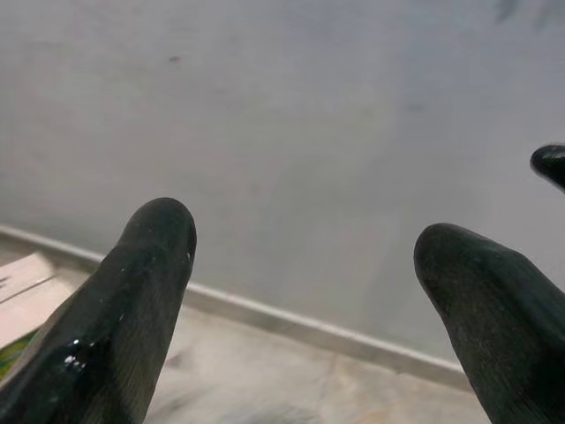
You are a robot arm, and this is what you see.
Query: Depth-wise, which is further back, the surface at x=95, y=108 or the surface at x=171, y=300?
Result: The surface at x=95, y=108
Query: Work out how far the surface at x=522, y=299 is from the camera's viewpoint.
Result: 6.4 cm
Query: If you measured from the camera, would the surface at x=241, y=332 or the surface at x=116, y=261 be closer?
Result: The surface at x=116, y=261
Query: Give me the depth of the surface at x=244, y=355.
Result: 90.7 cm
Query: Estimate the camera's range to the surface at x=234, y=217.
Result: 79.0 cm
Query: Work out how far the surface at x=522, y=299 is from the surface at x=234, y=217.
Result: 74.3 cm
